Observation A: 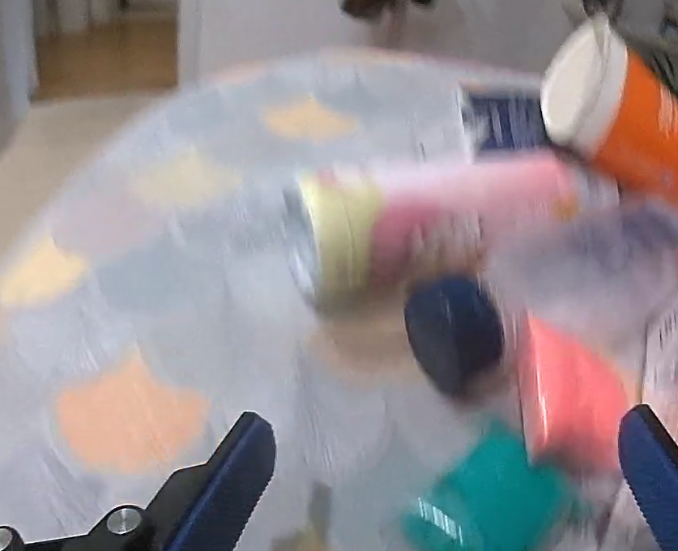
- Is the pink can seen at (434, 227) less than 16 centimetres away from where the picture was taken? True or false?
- False.
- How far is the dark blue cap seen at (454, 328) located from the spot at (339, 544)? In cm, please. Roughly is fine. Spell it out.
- Eight centimetres.
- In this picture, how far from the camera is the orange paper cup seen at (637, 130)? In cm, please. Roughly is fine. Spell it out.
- Twenty-one centimetres.
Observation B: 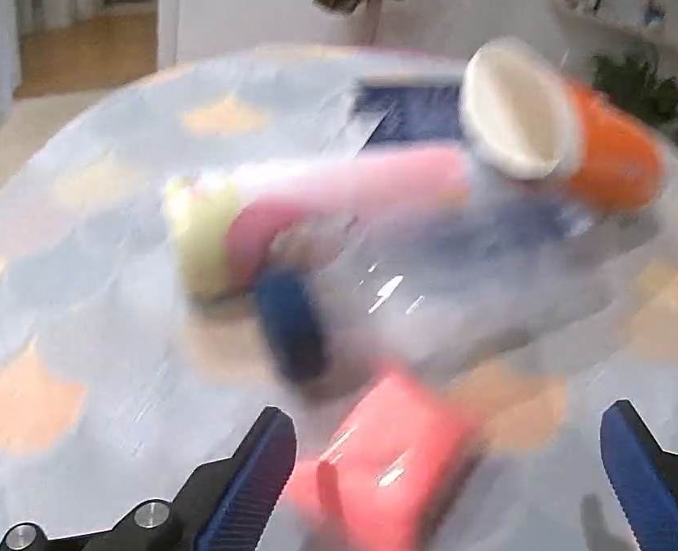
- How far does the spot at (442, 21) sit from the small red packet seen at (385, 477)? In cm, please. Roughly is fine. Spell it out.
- One hundred eighty-five centimetres.
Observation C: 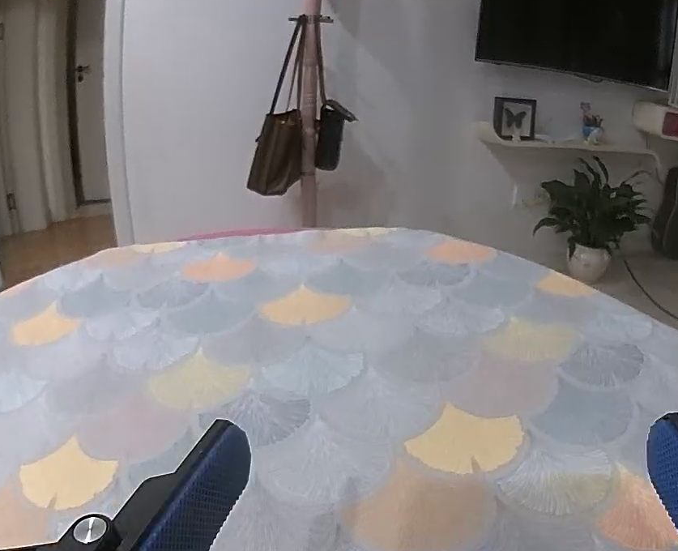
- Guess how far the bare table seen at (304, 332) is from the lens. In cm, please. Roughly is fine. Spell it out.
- Thirty centimetres.
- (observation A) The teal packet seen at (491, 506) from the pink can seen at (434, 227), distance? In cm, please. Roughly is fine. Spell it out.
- Twelve centimetres.
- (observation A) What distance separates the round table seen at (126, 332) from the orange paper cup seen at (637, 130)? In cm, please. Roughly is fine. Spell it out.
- Twenty-five centimetres.
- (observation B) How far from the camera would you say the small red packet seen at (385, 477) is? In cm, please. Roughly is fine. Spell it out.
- Fourteen centimetres.
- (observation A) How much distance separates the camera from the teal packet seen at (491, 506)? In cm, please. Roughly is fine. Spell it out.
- Thirteen centimetres.
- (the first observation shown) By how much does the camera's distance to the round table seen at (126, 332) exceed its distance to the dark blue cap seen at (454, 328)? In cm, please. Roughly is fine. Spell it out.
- Three centimetres.
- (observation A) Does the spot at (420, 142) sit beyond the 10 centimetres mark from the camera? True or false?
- True.
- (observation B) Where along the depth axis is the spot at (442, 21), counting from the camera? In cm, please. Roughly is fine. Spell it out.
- One hundred sixty-six centimetres.
